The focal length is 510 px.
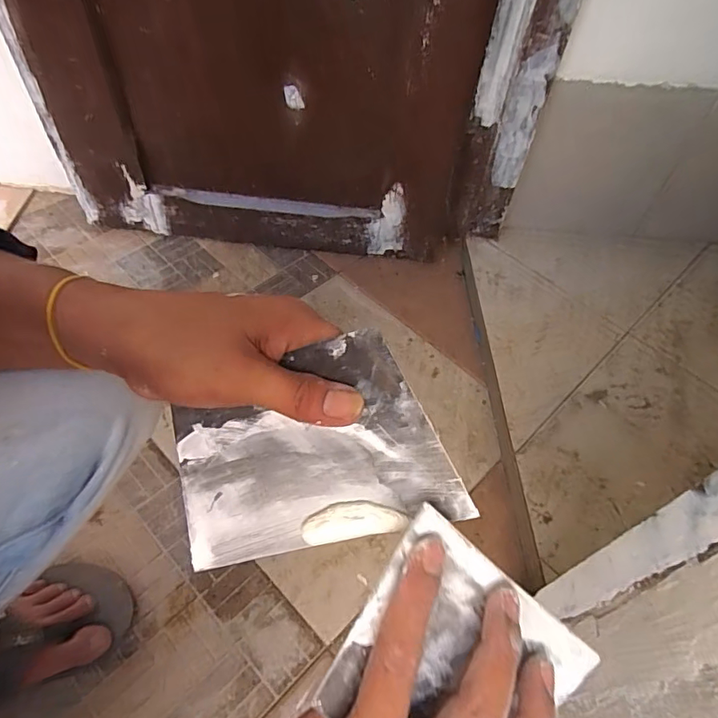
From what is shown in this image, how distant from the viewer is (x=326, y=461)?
255 mm

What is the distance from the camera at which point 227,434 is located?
0.862 feet

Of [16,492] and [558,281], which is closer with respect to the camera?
[16,492]

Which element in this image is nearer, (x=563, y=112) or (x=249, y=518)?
(x=249, y=518)

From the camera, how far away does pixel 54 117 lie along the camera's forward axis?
0.74m

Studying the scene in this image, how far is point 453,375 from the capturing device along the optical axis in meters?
0.77

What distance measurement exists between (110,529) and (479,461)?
1.518 feet

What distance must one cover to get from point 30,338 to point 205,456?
102 millimetres

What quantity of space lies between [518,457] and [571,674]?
43.4 cm

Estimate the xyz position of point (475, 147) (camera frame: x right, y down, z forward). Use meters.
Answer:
(0.175, -0.317, 0.772)

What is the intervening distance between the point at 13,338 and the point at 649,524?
1.211ft

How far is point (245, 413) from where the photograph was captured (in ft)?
0.85

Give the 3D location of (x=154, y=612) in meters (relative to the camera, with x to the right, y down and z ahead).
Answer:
(-0.219, 0.272, 0.551)

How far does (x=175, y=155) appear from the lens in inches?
30.84

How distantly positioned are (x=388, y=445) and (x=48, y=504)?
0.687ft

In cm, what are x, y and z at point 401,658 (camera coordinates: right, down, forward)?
(1.6, 11.7, 20.1)

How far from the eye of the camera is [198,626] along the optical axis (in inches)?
21.53

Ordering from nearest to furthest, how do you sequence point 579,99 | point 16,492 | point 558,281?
1. point 16,492
2. point 579,99
3. point 558,281

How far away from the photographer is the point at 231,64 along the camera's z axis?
673 millimetres

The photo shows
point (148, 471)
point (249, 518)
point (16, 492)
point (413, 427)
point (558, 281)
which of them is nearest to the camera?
point (413, 427)

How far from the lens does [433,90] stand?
2.169ft

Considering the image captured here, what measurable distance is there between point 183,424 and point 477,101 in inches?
25.50

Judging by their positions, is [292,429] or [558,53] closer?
[292,429]
